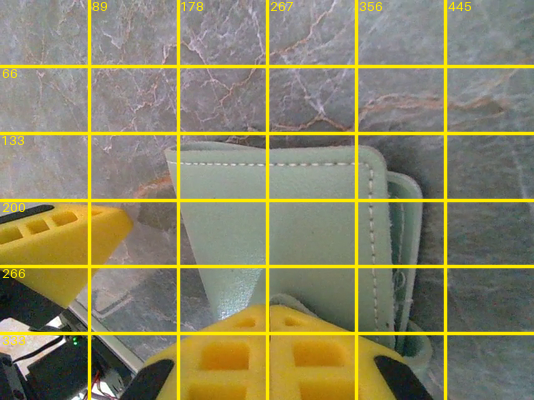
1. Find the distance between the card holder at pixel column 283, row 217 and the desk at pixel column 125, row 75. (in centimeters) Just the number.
9.8
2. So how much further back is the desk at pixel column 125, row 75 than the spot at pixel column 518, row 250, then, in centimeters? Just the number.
6.9
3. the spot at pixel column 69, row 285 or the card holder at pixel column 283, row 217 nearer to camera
card holder at pixel column 283, row 217
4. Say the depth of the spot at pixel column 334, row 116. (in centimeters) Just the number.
8.0
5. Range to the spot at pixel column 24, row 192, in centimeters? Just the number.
35.3
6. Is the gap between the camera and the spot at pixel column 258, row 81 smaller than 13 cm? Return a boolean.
True
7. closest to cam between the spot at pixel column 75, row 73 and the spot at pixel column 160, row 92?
spot at pixel column 160, row 92
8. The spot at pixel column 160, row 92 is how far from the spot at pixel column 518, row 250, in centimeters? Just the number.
11.9
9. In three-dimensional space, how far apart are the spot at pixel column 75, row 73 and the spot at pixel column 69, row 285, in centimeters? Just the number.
11.0
